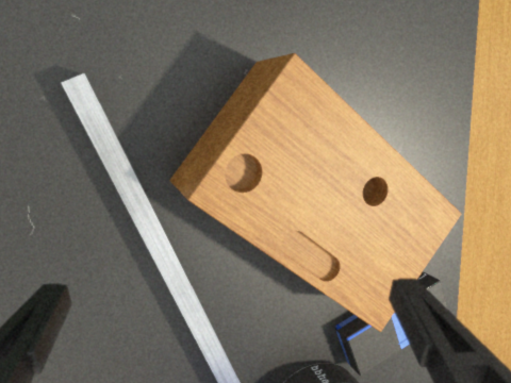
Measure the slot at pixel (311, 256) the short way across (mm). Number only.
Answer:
17
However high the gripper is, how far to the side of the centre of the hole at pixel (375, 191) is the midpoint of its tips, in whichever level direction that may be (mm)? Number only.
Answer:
127
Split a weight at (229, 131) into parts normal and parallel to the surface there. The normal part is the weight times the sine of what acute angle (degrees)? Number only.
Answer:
0
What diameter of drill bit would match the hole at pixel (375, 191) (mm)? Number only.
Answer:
19
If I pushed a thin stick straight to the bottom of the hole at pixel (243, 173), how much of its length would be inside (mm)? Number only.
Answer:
9
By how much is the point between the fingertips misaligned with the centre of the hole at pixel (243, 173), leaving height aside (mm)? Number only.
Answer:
44
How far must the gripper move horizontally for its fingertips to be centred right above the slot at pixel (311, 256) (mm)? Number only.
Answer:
93
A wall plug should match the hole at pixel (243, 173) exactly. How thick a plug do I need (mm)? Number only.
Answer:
22
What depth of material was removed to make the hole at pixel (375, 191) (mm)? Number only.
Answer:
14
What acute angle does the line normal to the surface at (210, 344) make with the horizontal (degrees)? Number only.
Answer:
90
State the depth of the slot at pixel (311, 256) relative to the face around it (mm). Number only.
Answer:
5
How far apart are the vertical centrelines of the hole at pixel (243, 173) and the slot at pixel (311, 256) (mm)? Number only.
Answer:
68
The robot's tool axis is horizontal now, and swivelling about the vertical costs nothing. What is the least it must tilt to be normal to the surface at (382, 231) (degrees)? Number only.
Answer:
90
